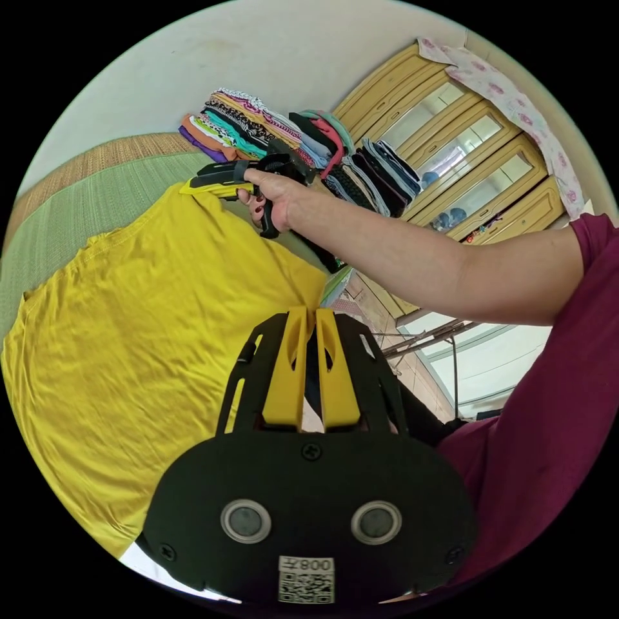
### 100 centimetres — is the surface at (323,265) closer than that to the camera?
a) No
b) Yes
b)

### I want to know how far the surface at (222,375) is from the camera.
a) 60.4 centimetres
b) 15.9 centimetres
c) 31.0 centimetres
c)

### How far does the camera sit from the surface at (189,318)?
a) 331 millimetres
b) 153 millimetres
a)

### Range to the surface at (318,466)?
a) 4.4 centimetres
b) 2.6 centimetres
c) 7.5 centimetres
a)

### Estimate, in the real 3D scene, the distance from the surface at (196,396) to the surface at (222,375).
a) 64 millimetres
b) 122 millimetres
a)

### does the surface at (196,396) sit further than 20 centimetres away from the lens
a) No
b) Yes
b)

